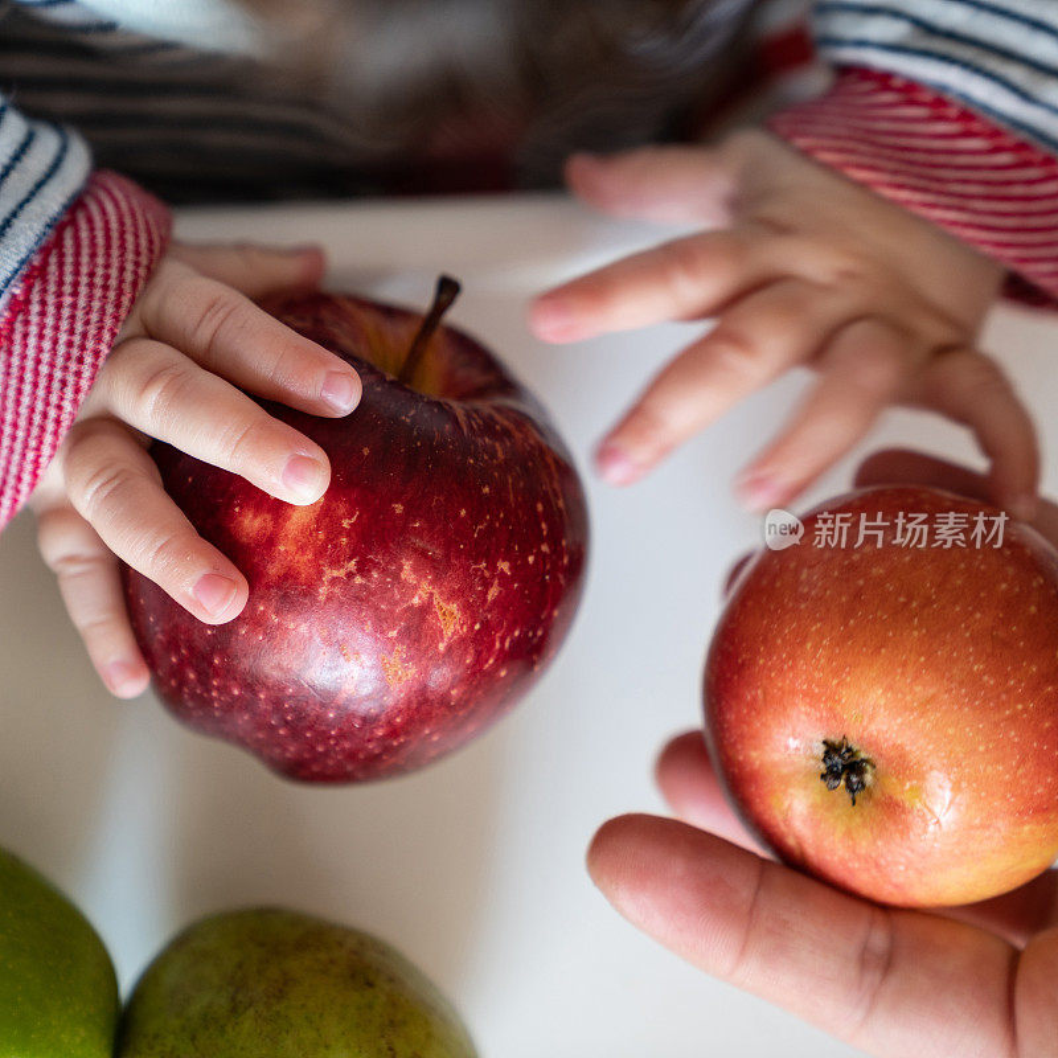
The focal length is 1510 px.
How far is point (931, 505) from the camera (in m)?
0.26
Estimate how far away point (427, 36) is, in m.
0.35
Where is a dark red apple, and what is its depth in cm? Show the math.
Pixel: (380, 562)
Edge pixels: (257, 753), (503, 368)
Size in the image = √((503 - 257)² + (753 - 368)²) = 457 px
Real size ≈ 7.4 cm
Distance from the camera = focal length · real size / size in the image = 1510 · 7.4 / 457 = 24.5 cm
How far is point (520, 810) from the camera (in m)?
0.30
